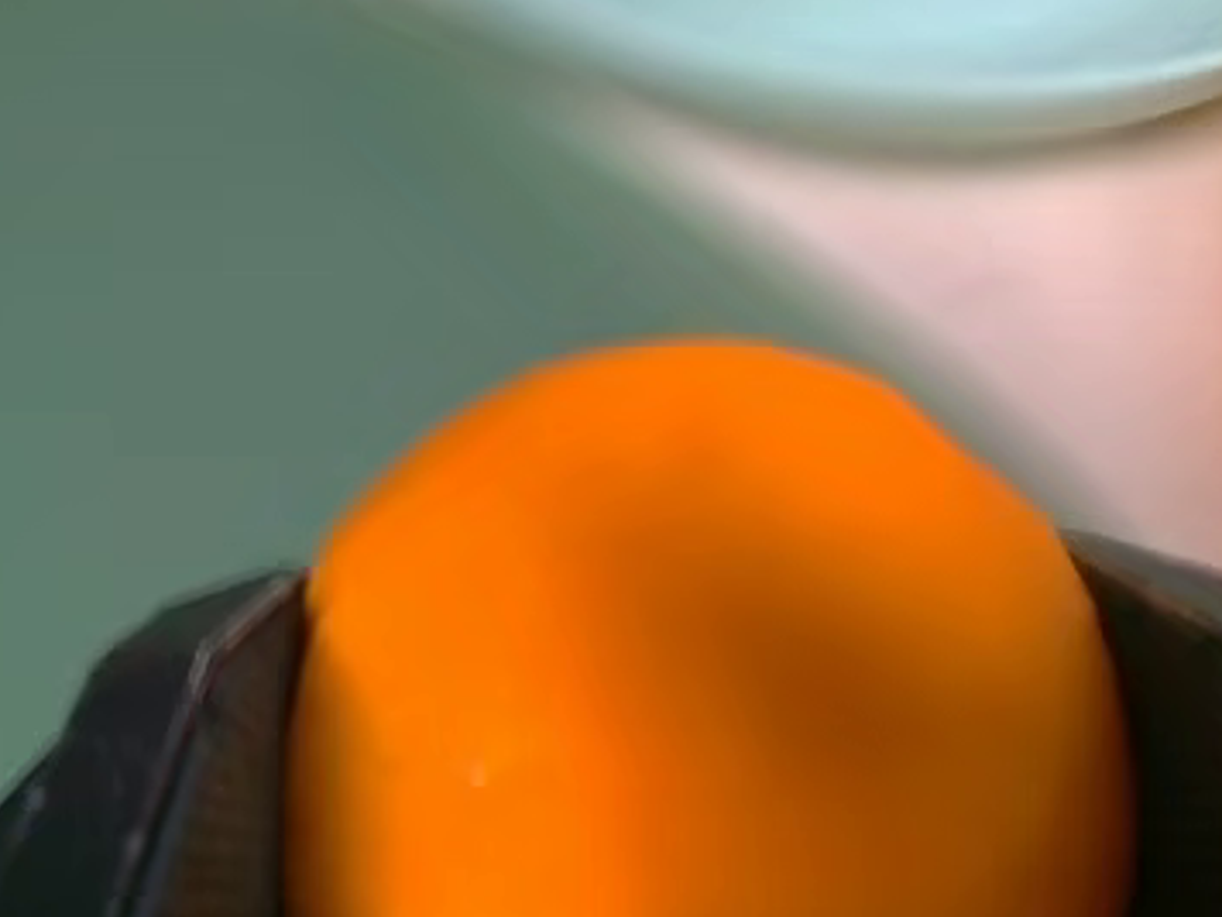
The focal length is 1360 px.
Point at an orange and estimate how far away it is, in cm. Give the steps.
Position in the image: (708, 836)
Edge pixels: (290, 827), (1131, 827)
Apparent span = 1131 - 290 = 841 px
Physical span ≈ 5.1 cm
Depth = focal length · physical span / apparent span = 1360 · 5.1 / 841 = 8.2 cm
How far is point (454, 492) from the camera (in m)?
0.091
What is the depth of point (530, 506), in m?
0.088
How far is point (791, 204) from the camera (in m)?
0.190
